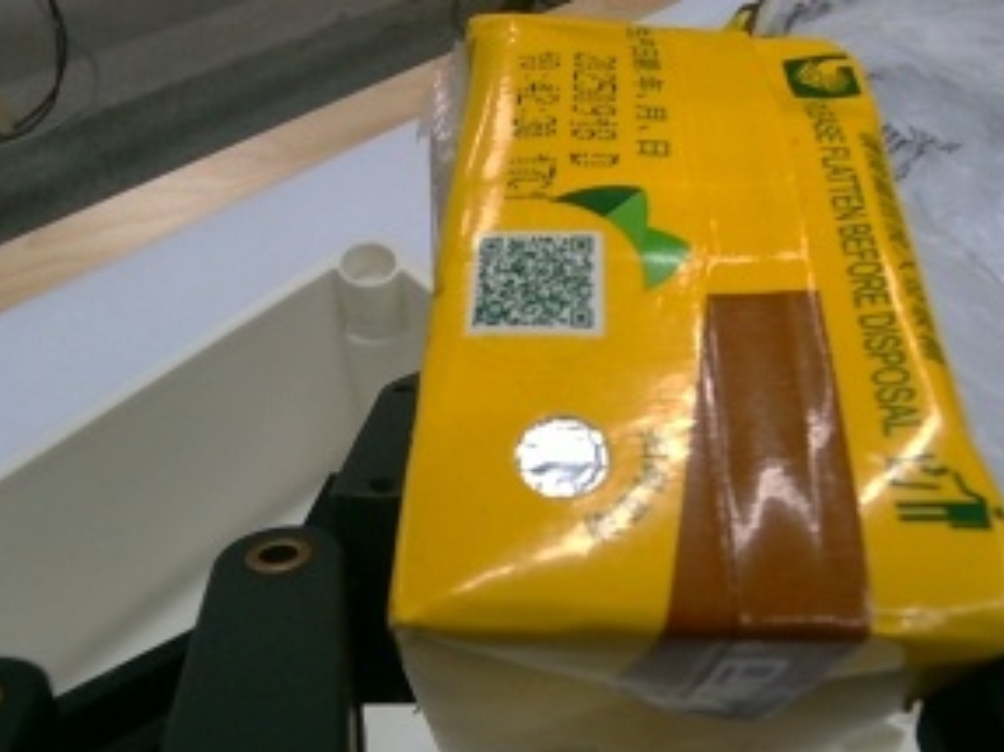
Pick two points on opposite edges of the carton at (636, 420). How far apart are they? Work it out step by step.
True size ~ 4.9 cm
Edges: (418, 400), (978, 453)
Size in pixels = sqrt((978 - 418)**2 + (453 - 400)**2) = 563 px
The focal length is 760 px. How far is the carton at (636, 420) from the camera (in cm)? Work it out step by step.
Depth = focal length * true size / size in pixels = 760 * 4.9 / 563 = 6.6 cm
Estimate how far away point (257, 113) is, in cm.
137.8
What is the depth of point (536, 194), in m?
0.078
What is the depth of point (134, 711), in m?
0.072
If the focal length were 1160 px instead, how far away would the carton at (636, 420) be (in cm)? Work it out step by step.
Depth = focal length * true size / size in pixels = 1160 * 4.9 / 563 = 10.1 cm
